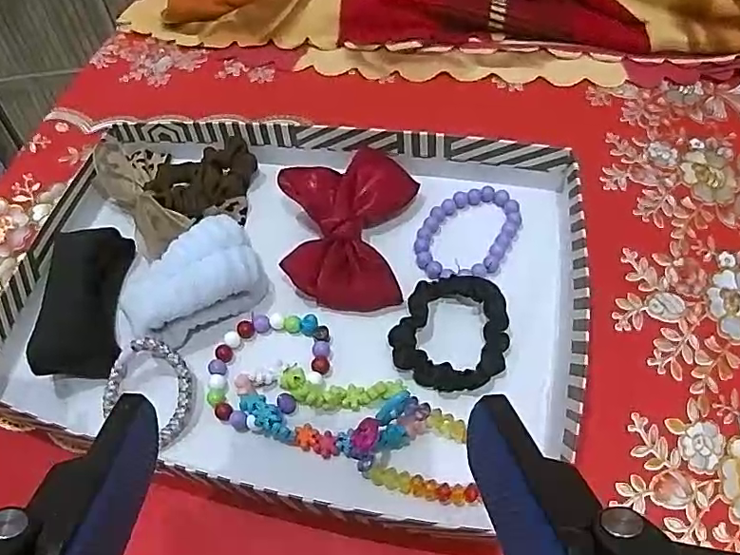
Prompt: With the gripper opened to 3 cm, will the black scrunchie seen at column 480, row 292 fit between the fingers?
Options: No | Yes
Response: No

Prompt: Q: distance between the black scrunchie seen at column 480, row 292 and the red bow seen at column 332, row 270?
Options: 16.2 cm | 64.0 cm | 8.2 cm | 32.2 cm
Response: 8.2 cm

